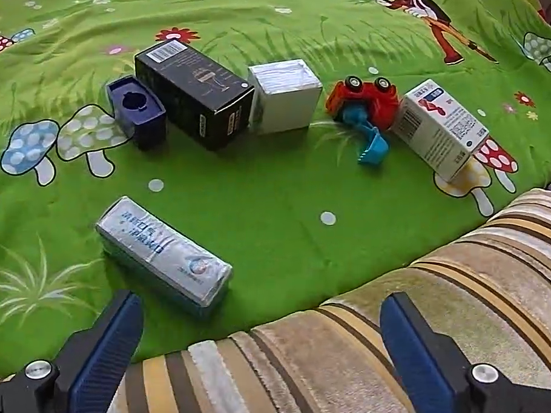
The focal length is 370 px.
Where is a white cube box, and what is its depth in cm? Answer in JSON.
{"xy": [285, 93], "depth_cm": 24.0}
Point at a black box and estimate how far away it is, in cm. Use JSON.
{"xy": [194, 93], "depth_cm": 22.9}
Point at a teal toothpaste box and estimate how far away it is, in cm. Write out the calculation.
Location: (164, 254)
Edge pixels: (148, 277), (178, 232)
Size in the image = sqrt((178 - 148)**2 + (277 - 232)**2) = 54 px
Real size ~ 2.7 cm
Distance = focal length * real size / size in the image = 370 * 2.7 / 54 = 18.5 cm
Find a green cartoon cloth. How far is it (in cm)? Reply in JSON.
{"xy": [267, 199], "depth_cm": 23.9}
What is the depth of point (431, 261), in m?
0.201
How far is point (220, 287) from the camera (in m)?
0.174
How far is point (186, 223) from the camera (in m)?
0.222
